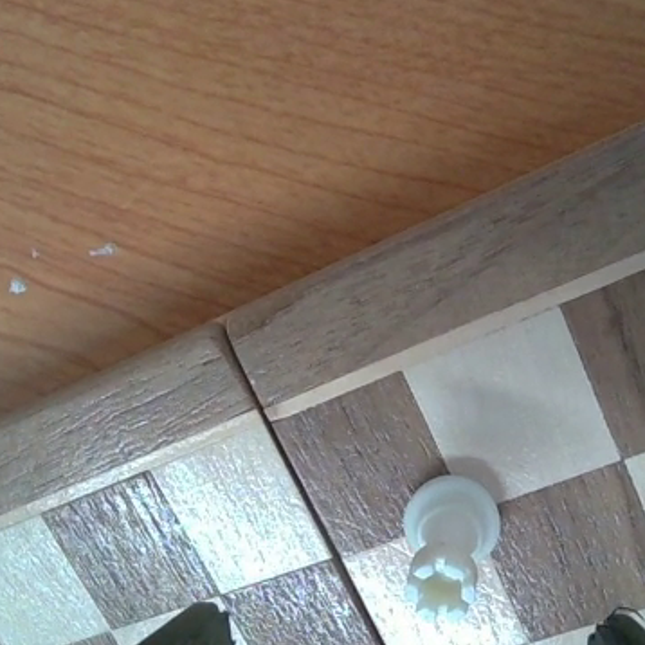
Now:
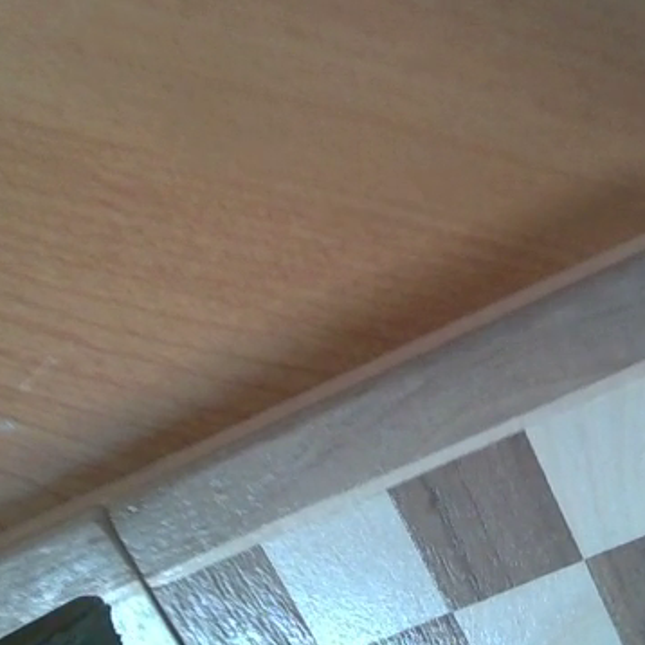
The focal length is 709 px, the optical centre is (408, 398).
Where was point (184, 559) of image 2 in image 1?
[312, 386]
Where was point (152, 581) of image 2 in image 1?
[272, 412]
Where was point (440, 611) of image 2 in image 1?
[609, 458]
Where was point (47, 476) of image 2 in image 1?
[148, 309]
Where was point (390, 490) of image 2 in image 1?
[563, 306]
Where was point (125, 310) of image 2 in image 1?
[244, 111]
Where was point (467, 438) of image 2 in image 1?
out of view
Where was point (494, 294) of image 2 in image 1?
out of view
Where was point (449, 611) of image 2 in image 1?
[620, 459]
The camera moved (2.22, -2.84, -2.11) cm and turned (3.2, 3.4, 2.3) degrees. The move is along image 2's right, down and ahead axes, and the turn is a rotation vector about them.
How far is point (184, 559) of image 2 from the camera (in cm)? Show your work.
Same point in image 1: (312, 386)
Lens distortion: small
Corrected for the turn = (312, 386) rotated by (-3.2, -3.4, -2.3) degrees = (269, 430)
Parallax in y = 430 - 559 = -129 px
Pixels from centre = 430 - 398 = 32 px
Depth = (focal length · move down - pixels from centre · move ahead) / parallax = (709 · (-2.84) - 32 · (-2.11)) / (-129) = (-2013.56 - (-67.52)) / (-129) = -1946.04 / (-129) = 15.1 cm
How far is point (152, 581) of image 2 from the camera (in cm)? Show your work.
Same point in image 1: (272, 412)
Lens distortion: small
Corrected for the turn = (272, 412) rotated by (-3.2, -3.4, -2.3) degrees = (229, 459)
Parallax in y = 459 - 581 = -122 px
Pixels from centre = 459 - 398 = 61 px
Depth = (focal length · move down - pixels from centre · move ahead) / parallax = (709 · (-2.84) - 61 · (-2.11)) / (-122) = (-2013.56 - (-128.71)) / (-122) = -1884.85 / (-122) = 15.4 cm
